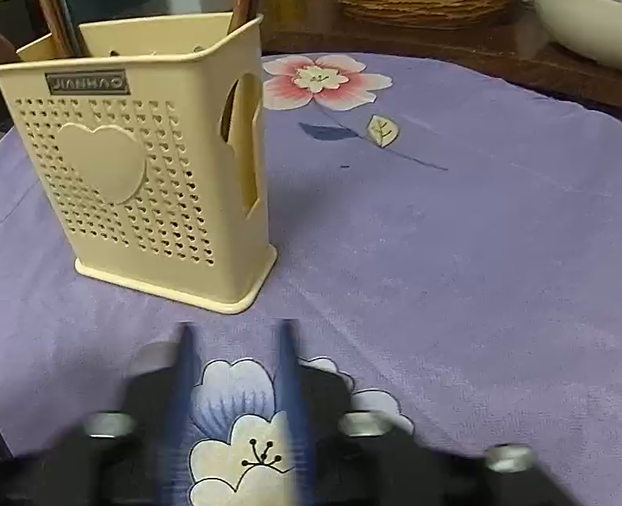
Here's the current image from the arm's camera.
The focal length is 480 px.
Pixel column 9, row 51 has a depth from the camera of 8 inches.
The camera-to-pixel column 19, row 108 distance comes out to 9 inches.
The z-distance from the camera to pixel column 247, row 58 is 8 inches.
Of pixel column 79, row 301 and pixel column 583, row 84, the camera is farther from pixel column 583, row 84.
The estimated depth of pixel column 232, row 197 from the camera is 9 inches.
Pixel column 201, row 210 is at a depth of 9 inches.
